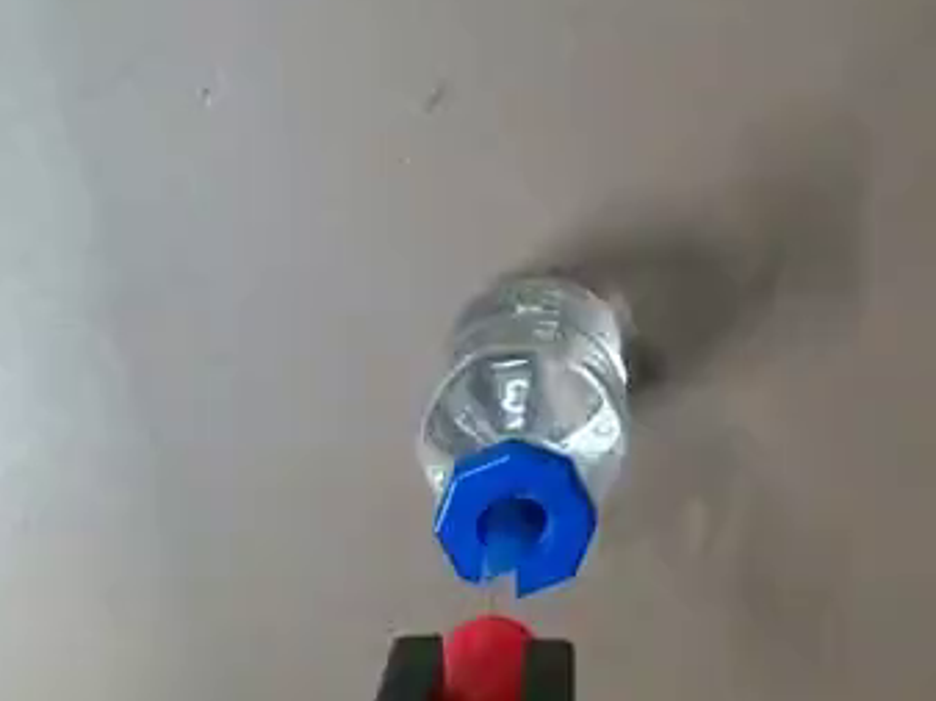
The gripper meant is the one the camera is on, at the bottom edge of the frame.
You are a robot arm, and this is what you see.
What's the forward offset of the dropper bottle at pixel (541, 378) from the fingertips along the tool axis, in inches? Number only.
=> 4.8
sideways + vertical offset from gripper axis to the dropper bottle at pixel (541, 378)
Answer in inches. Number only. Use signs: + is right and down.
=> (0.3, -1.0)
